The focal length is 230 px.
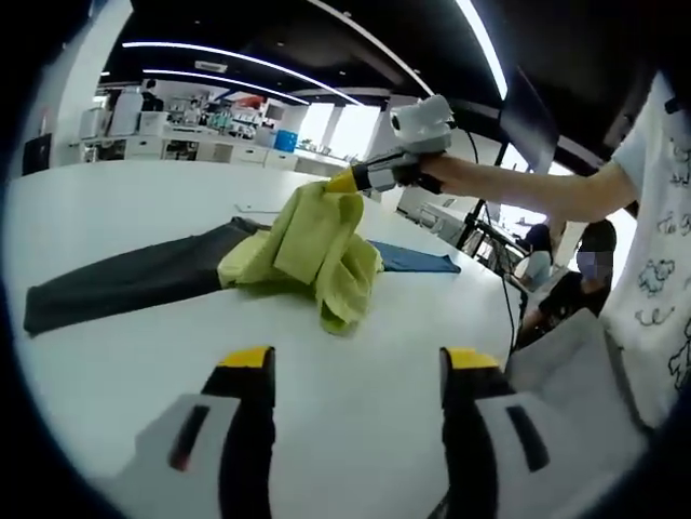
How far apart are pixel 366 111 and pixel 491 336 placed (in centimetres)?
631.2

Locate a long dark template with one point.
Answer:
[130, 275]

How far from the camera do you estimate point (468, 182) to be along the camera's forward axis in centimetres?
27.9

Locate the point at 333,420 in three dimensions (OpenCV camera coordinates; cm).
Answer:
(-1.9, 14.0, 15.2)

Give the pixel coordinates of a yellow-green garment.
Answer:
[313,250]

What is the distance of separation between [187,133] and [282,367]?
3.02 metres

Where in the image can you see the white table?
[130, 194]

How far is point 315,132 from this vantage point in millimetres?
5967

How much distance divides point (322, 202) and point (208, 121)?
6.29m

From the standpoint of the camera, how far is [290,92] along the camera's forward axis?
5.61m

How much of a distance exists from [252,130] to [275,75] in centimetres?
177.5

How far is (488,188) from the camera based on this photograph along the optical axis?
274 millimetres

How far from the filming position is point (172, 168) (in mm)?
585

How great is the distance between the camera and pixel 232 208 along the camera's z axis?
0.46 meters

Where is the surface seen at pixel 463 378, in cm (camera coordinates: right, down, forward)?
(4.4, 5.1, 7.5)

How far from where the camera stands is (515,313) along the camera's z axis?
0.48m

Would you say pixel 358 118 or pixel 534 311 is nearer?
pixel 534 311

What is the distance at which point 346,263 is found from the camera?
13.20 inches

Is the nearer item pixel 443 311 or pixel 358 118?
pixel 443 311

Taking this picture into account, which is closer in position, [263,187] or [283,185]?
[263,187]
